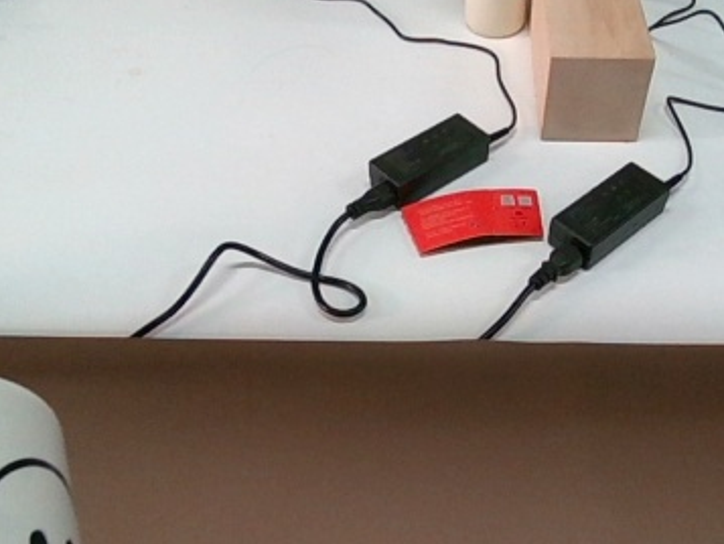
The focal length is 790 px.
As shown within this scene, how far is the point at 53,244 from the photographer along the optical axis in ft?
2.28

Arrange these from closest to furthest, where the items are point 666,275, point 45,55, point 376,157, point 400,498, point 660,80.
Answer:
point 400,498
point 666,275
point 376,157
point 660,80
point 45,55

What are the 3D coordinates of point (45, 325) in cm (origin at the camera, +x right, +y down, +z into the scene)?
(-24.4, 4.3, 63.5)

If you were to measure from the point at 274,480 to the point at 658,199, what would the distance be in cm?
39.1

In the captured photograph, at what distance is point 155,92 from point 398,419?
469 millimetres

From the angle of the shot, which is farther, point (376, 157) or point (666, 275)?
point (376, 157)

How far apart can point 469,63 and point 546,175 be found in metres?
0.19

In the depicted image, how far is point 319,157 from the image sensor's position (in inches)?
29.56

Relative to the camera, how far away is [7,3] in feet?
3.17

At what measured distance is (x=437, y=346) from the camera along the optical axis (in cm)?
58.2

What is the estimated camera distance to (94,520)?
1.663ft

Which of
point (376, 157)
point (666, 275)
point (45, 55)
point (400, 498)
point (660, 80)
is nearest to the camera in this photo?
point (400, 498)

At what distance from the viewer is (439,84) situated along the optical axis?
2.688 feet

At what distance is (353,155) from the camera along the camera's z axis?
0.75 metres

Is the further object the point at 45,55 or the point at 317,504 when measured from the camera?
the point at 45,55

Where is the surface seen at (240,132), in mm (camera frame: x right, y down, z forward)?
(-115, -133, 780)

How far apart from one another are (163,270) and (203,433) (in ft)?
0.56

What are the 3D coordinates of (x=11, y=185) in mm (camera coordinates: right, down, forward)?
(-315, -77, 747)

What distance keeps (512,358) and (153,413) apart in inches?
10.15

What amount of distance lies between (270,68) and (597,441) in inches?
21.00

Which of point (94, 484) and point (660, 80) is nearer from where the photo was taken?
point (94, 484)

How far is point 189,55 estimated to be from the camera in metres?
0.88

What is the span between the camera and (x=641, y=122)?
76.2 centimetres
